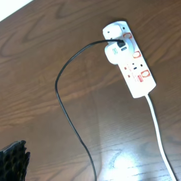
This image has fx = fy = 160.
| remaining fingertip advance to the white adapter located at x=114, y=50 (meters) | 0.323 |
| the white adapter located at x=114, y=50 horizontal side vs hand | right |
